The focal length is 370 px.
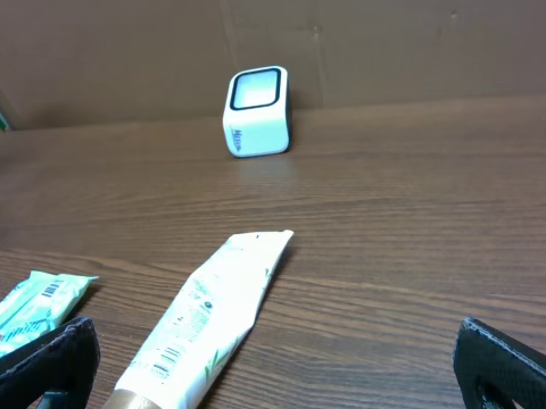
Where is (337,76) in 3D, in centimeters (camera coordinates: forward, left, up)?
(59.9, -10.5, 20.8)

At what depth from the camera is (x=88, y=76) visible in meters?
0.760

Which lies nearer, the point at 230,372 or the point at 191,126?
the point at 230,372

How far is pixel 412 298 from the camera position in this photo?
290mm

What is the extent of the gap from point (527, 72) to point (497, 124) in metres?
0.109

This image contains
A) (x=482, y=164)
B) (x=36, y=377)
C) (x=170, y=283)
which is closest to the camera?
(x=36, y=377)

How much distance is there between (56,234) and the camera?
47.4cm

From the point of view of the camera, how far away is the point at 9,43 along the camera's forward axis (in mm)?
775

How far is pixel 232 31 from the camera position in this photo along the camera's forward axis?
60.7cm

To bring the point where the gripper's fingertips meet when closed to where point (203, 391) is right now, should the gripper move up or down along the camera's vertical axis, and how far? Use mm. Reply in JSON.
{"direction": "down", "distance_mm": 90}

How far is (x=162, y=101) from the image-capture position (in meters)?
0.738

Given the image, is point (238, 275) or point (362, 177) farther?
point (362, 177)

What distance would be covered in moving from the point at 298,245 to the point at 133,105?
22.29 inches

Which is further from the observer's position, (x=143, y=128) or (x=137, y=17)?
(x=143, y=128)

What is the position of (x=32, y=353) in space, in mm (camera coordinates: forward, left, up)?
(72, 48, -30)

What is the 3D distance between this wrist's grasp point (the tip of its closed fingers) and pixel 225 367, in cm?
20.2

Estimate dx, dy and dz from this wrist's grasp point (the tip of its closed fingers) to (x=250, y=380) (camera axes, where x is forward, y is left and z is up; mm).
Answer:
(168, 16, -91)

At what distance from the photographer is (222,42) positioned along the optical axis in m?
0.623

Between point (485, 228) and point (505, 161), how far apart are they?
0.121 metres

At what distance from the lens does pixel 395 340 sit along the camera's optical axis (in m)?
0.265

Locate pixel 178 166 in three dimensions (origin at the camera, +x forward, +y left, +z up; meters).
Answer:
(0.563, 0.145, 0.058)

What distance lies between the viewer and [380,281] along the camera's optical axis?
12.19 inches

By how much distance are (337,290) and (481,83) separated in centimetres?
42.2

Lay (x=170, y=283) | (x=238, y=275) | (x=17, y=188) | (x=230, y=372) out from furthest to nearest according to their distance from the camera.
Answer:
(x=17, y=188) → (x=170, y=283) → (x=238, y=275) → (x=230, y=372)

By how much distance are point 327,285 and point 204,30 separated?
0.502 metres

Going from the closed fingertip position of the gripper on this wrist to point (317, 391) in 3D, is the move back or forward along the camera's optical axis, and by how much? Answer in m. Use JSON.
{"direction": "forward", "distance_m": 0.152}

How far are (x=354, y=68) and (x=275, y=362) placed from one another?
0.473 meters
